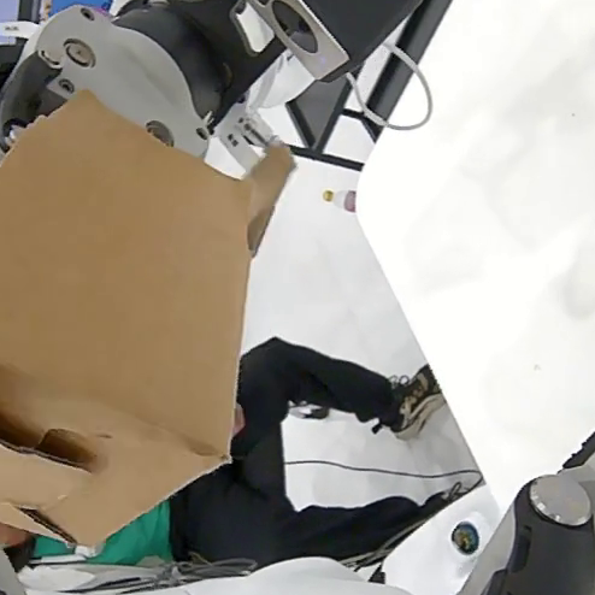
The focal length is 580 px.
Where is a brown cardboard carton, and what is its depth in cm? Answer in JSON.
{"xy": [75, 307], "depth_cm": 13.8}
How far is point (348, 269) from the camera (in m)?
2.004
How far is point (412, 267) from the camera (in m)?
0.557
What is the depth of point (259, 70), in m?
0.231
